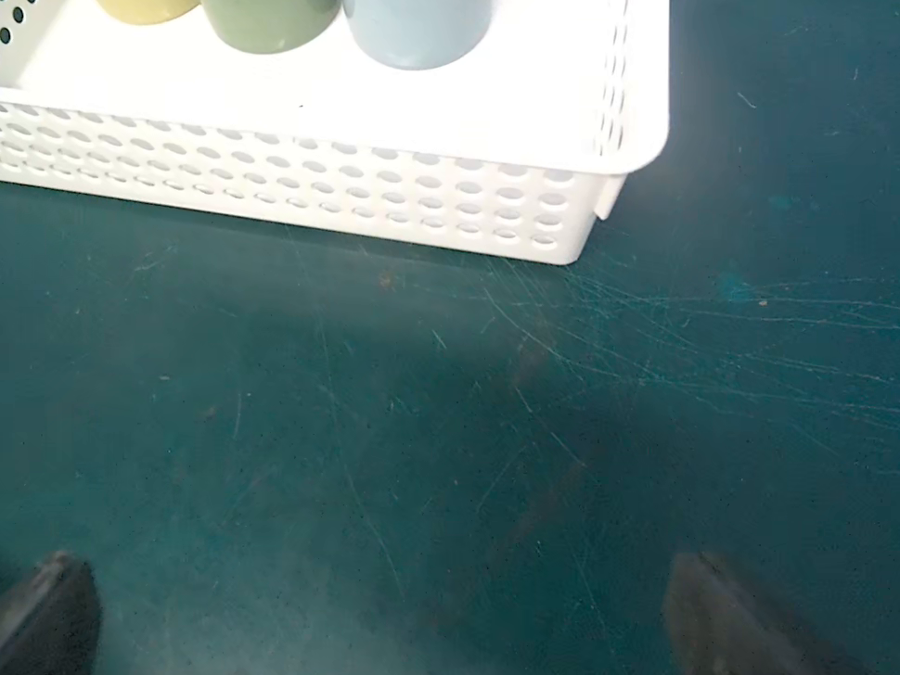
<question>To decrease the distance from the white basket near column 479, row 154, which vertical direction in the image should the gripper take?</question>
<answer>Up.</answer>
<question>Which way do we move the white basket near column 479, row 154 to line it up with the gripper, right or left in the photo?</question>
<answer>Left.</answer>
